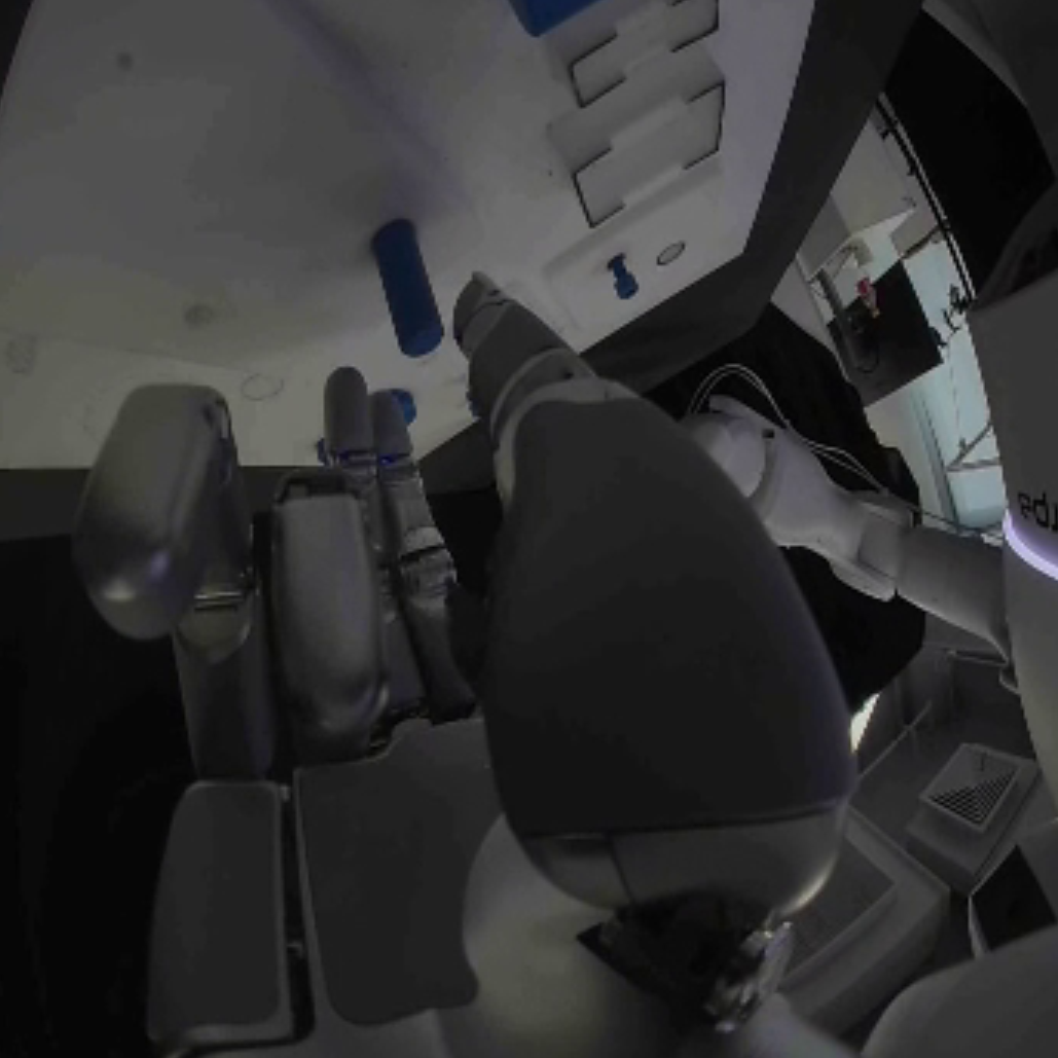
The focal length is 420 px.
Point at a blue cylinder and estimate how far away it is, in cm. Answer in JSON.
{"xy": [405, 279], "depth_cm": 12.9}
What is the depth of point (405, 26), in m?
0.08
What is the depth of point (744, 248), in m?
0.32
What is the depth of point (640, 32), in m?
0.10
